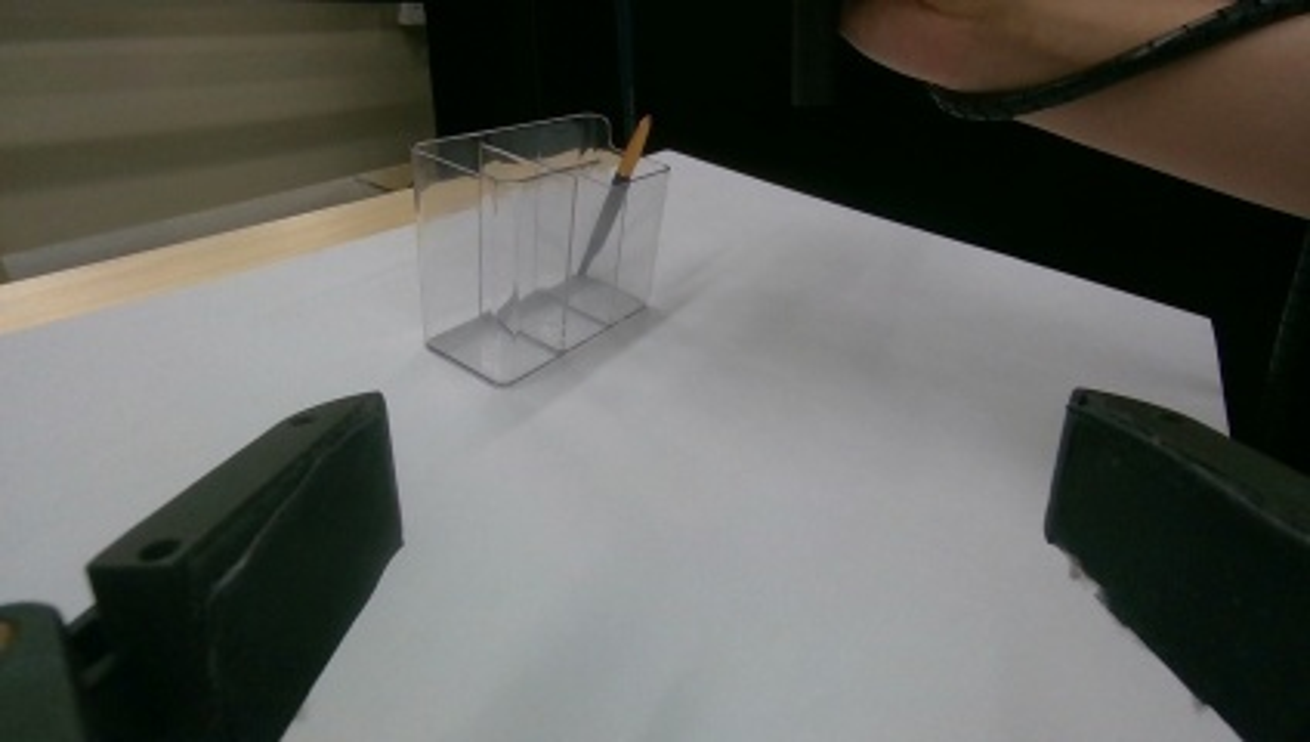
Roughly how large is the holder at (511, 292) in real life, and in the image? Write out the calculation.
Actual size ≈ 12.6 cm
Edge pixels: (537, 120), (552, 361)
Size in pixels = √((552 − 537)² + (361 − 120)²) = 241 px
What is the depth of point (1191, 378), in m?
0.422
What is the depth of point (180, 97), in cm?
129.9
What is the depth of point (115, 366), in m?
0.298
